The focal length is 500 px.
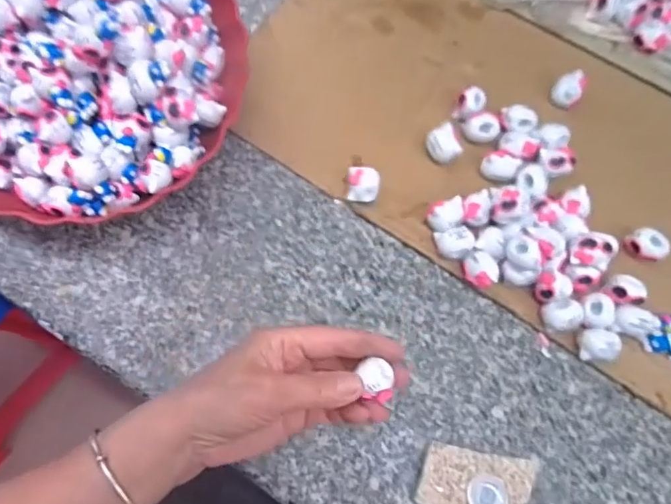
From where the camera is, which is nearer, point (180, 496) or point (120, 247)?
point (120, 247)

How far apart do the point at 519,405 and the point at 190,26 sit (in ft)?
1.199

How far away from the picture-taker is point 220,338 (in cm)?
35.1

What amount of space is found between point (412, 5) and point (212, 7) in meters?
0.185

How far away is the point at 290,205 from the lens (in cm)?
39.4

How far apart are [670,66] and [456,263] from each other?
0.277 meters

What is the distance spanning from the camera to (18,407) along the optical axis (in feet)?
2.644

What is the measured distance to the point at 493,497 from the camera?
0.349 meters

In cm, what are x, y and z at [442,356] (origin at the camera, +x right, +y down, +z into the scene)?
(7.5, 7.7, 38.3)

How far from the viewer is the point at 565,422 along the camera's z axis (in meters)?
0.389

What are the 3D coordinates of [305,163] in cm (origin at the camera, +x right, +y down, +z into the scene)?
(-2.7, -6.9, 40.5)

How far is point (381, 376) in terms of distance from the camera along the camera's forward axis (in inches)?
11.61

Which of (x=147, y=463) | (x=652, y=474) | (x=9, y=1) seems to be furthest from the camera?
(x=652, y=474)

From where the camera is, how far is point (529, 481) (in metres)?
0.361

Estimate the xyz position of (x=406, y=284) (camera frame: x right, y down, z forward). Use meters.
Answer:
(0.050, 0.026, 0.395)

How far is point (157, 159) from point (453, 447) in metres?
0.279

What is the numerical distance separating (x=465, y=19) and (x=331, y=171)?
196 millimetres

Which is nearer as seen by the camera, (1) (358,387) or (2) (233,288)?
(1) (358,387)

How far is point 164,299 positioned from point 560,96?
35.9cm

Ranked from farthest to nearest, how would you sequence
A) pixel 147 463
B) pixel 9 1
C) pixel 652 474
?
pixel 652 474
pixel 9 1
pixel 147 463

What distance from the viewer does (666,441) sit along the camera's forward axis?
0.401 metres

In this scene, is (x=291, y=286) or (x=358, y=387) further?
(x=291, y=286)

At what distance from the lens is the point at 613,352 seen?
1.265 ft
